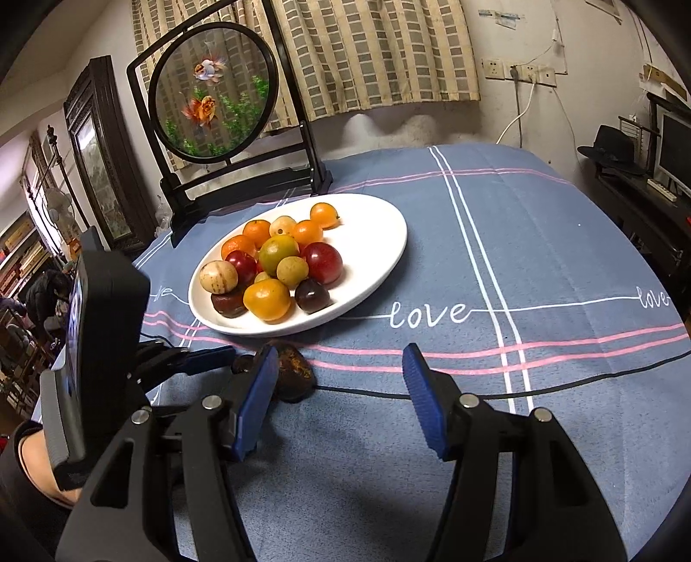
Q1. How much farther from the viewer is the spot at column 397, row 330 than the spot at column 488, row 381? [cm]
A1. The spot at column 397, row 330 is 5.8 centimeters farther back.

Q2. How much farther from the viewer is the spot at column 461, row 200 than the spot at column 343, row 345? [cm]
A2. The spot at column 461, row 200 is 10.8 centimeters farther back.

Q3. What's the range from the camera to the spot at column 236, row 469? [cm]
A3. Close to 14.2 centimeters.

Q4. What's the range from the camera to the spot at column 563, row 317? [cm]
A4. It's 15.3 centimeters away.

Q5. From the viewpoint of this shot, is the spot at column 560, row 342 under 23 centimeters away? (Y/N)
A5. Y

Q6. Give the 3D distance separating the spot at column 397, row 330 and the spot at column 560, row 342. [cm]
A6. Estimated: 13.1 centimeters.

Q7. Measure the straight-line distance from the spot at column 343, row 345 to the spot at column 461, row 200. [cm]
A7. Straight line: 24.9 centimeters.

